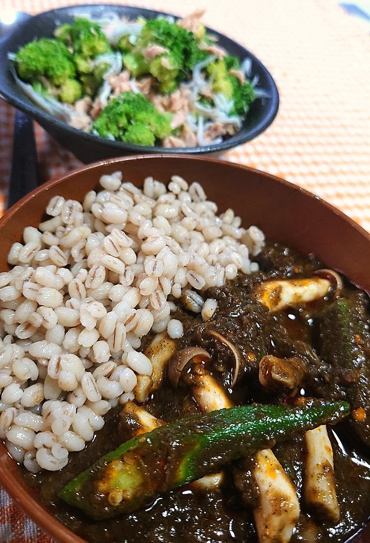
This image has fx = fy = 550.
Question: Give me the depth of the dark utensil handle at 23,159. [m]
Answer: 0.252 meters

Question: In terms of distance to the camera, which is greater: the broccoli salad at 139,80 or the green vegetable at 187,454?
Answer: the broccoli salad

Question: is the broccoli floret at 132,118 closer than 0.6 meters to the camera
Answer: yes

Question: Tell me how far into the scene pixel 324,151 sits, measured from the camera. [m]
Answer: 0.311 meters

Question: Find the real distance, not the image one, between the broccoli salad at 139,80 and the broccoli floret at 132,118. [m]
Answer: 0.044 meters

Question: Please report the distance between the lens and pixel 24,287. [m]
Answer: 0.187 meters

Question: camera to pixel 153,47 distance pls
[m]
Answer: 0.272 meters

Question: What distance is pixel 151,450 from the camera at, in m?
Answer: 0.165 meters

